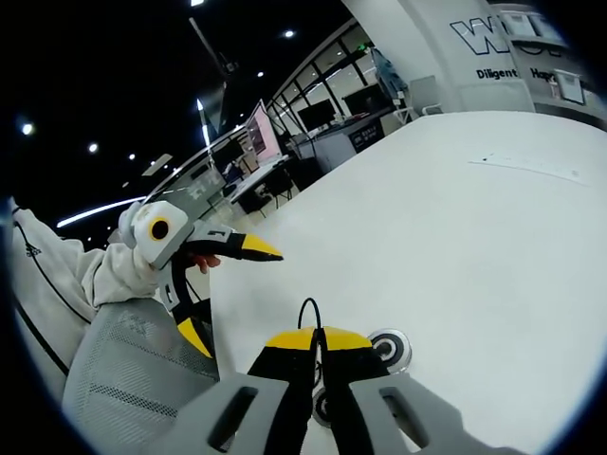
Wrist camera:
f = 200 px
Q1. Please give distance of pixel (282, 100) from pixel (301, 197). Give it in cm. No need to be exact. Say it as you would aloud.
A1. Four hundred ninety-five centimetres

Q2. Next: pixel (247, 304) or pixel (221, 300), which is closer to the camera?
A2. Pixel (247, 304)

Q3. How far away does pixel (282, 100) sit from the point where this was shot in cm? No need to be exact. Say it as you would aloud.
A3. Four hundred twenty-five centimetres

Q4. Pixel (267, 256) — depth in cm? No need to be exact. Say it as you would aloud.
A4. Twenty-two centimetres

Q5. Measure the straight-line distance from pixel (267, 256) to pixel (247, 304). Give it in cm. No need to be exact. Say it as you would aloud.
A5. Fourteen centimetres

